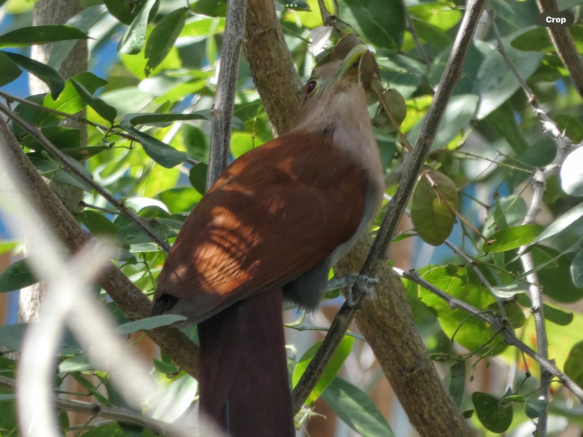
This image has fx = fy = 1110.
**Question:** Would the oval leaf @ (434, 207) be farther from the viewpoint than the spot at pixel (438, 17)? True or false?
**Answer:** False.

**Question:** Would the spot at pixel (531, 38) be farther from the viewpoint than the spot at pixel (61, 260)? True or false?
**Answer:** True.

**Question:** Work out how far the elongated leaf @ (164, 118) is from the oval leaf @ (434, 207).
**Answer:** 0.167 metres.

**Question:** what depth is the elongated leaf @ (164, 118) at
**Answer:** 0.637 metres.

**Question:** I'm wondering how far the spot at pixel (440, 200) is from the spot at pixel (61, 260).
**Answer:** 0.222 metres.

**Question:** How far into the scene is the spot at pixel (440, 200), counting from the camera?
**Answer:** 0.653 metres.

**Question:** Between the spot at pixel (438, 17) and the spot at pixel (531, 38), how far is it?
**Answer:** 0.167 metres.

